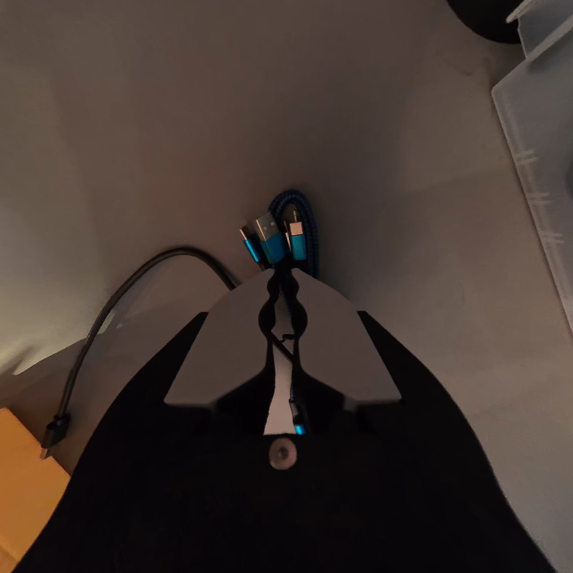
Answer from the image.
> If you measured from the camera, would the yellow-orange box at (21, 480) or the pale counter at (403, 155) be closer?
the pale counter
> Depth-wise, which is further back, the spot at (560, 333) or the translucent plastic bin at (539, 186)?
the spot at (560, 333)
> the depth at the spot at (305, 184) in cm? Roughly is fine.
14 centimetres
> what depth is the spot at (250, 157) at
Report lengths in cm. Roughly is fine.
14 centimetres
> distance from the translucent plastic bin at (539, 186) to the yellow-orange box at (21, 480) in cm? Roughly is fine.
38 centimetres
> Using depth, how far is the spot at (166, 292) from the pale counter at (403, 155) in cm? Roughly is fine.
17 centimetres
> From where this photo was taken, how far away is the spot at (422, 203) in cm? Roughly is fine.
14 centimetres
> what is distance between the spot at (250, 157) and the spot at (560, 333)
Report lengths in cm. Roughly is fine.
22 centimetres
